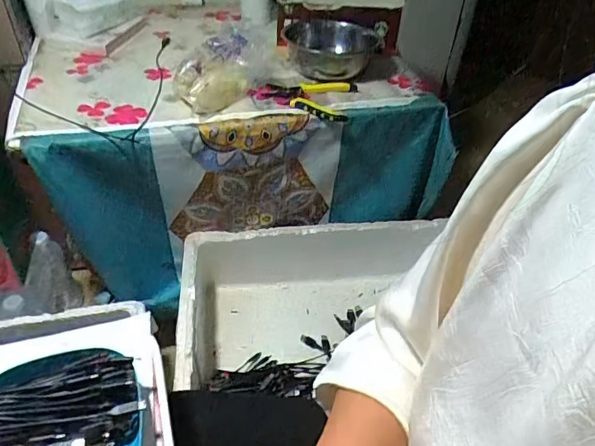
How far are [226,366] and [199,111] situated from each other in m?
0.453

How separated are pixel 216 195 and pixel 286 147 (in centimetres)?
15.5

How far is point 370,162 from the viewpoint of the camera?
0.944 meters

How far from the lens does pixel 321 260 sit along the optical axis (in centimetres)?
99.6

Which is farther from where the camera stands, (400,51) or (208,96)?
(400,51)

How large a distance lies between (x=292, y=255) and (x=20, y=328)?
50.0 cm

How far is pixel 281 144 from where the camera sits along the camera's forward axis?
2.707 feet

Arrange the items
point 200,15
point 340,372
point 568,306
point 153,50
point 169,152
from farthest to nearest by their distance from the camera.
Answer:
point 200,15, point 153,50, point 169,152, point 340,372, point 568,306

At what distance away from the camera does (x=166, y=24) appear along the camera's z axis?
1.014m

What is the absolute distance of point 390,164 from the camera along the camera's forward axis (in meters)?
0.978

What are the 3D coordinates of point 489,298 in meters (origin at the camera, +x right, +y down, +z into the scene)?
(0.110, 0.043, 0.274)

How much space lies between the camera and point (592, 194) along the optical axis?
9.11 inches

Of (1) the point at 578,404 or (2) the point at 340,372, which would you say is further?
(2) the point at 340,372

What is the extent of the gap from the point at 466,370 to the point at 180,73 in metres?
0.661

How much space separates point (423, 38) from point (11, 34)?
81.2 centimetres

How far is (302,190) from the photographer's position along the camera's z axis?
92.8cm

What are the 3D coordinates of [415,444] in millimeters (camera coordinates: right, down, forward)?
(77, 144, 311)

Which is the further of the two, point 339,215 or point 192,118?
point 339,215

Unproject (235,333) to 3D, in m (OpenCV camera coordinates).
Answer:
(-0.120, 0.212, 0.921)

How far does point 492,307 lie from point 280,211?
2.305 feet

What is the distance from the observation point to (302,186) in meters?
0.920

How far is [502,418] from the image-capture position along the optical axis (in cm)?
25.5

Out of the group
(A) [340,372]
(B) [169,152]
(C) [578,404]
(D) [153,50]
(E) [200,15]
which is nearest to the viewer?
(C) [578,404]
